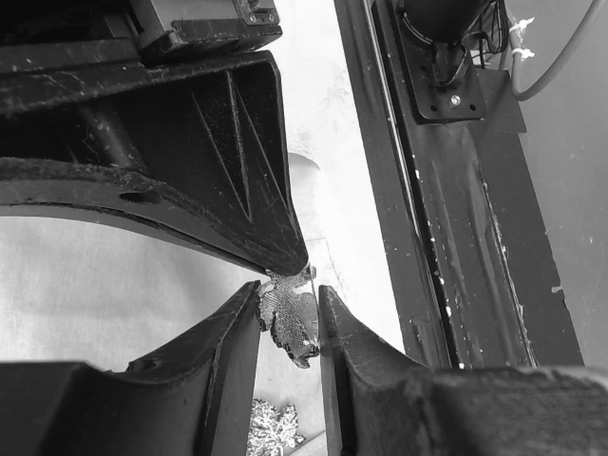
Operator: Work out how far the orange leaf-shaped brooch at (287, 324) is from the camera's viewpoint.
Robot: 13.9 centimetres
